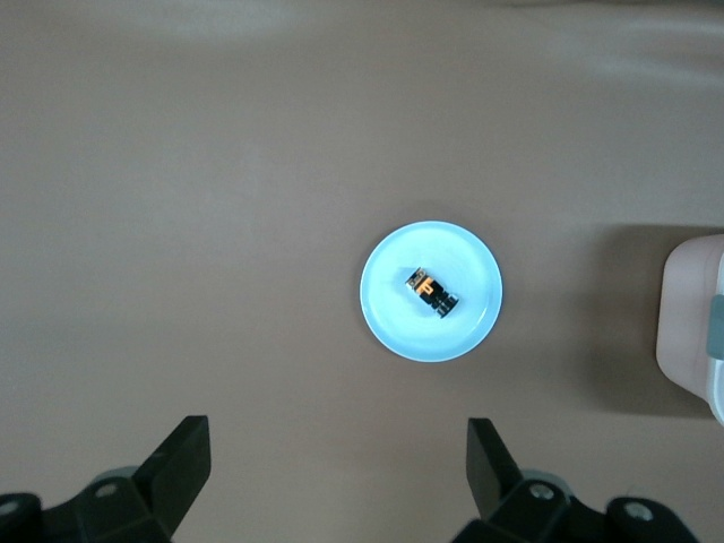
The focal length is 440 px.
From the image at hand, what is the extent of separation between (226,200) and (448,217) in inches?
11.85

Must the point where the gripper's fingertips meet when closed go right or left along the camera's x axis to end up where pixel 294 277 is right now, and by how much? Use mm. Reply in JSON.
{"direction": "left", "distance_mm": 86}

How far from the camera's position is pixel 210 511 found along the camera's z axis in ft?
2.051

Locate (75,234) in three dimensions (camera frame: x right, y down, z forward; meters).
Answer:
(-0.405, -0.058, 0.607)

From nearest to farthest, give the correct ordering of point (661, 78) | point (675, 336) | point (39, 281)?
point (675, 336) → point (661, 78) → point (39, 281)

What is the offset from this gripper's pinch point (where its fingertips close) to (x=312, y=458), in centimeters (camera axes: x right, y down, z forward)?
(-6.4, 19.4, 45.1)

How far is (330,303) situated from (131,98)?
0.389 metres

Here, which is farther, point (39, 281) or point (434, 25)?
point (39, 281)

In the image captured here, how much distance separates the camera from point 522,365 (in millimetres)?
596

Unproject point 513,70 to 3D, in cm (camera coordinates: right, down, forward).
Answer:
(19.3, -27.0, 57.1)

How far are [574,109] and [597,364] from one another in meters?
0.343

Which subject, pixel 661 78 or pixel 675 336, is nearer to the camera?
pixel 675 336

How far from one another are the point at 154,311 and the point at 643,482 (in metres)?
0.718

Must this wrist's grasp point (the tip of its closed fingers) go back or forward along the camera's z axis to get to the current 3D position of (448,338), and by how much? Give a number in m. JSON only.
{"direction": "forward", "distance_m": 0.426}

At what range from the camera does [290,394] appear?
2.001ft

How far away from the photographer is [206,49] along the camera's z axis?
0.583 metres

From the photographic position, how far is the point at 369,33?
575 mm

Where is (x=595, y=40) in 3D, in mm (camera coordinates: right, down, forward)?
(299, -307, 565)

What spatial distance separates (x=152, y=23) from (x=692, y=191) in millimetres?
754

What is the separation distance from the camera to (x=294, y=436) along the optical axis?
0.614 meters

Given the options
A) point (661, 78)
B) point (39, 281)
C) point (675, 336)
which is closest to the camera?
point (675, 336)

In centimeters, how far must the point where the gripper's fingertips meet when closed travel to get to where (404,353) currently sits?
42.7

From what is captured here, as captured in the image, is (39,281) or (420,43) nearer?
(420,43)

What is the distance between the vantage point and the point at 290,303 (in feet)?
1.975

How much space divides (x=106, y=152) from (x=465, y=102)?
0.491 metres

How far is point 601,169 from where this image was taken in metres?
0.575

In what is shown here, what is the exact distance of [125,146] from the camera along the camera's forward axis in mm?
596
